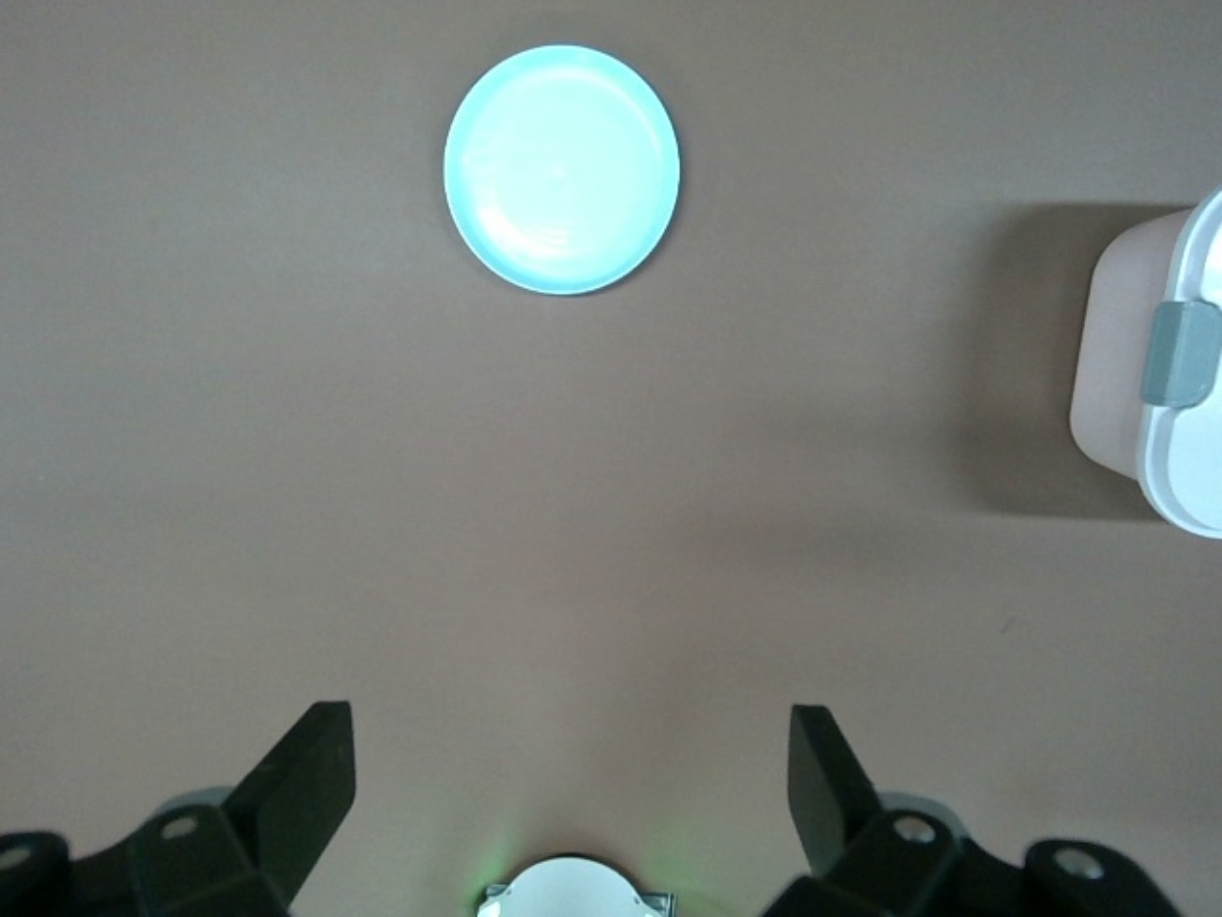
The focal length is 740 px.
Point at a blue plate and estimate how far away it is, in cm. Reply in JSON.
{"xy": [562, 148], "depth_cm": 58.5}
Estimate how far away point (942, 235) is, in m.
0.595
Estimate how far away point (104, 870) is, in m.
0.103
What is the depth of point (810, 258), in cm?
60.3
